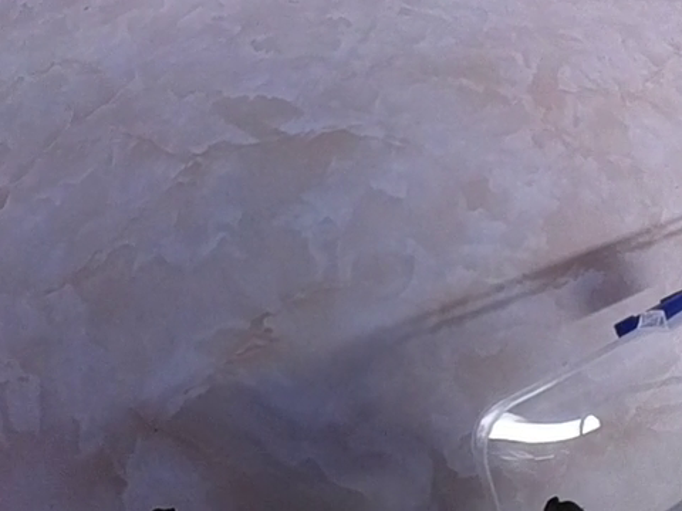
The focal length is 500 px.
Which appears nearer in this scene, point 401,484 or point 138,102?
point 401,484

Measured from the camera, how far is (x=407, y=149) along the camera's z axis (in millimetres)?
148

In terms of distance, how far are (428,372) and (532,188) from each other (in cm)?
6.4

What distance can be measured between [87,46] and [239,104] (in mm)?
78

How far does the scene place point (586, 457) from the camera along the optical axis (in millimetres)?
114

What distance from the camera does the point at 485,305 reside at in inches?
5.11

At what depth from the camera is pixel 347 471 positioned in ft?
0.377

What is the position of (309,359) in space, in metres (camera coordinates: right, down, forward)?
(-0.008, 0.026, 0.125)

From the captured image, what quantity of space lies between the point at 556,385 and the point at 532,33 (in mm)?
128

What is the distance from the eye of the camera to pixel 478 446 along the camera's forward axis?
11.6cm

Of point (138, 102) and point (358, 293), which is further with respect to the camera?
point (138, 102)

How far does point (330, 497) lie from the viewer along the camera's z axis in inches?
4.43

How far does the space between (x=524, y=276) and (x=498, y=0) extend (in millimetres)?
115

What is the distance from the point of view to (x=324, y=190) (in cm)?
14.3

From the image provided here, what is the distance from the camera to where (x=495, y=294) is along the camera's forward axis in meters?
0.131

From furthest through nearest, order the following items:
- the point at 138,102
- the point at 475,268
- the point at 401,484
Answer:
1. the point at 138,102
2. the point at 475,268
3. the point at 401,484

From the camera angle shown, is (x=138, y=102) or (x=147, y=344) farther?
(x=138, y=102)

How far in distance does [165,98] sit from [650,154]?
16.6 cm

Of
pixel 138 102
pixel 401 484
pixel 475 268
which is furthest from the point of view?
pixel 138 102

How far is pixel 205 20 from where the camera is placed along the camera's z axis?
17.2 centimetres

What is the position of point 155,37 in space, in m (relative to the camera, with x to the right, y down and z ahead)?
(-0.070, -0.083, 0.170)

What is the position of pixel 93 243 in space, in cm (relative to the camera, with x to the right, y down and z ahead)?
(-7.4, -0.4, 13.9)

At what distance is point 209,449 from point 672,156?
0.573 ft
